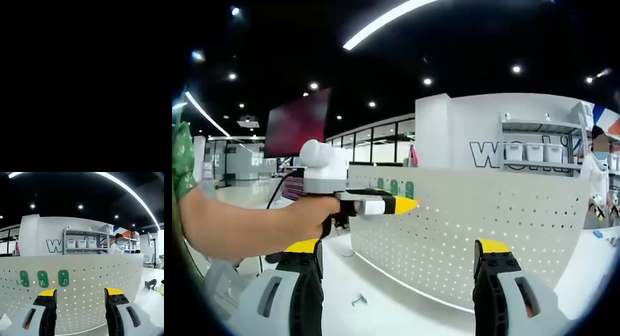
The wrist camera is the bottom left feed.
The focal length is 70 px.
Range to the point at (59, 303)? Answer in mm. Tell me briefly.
Seen from the camera, the point at (59, 303) lies at a depth of 160 mm.
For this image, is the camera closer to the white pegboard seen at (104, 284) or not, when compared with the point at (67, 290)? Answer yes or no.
no
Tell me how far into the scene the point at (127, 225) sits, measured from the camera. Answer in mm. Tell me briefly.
Measured from the camera, the point at (127, 225) is 3364 mm away.
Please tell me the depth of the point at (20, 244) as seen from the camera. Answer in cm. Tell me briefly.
From the viewpoint of this photo, the point at (20, 244) is 176.1 cm away.
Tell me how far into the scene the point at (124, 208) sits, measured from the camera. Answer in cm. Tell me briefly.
The range from the camera to the point at (124, 208) is 216.8 cm.
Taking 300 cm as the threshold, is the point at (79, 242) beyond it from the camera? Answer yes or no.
no
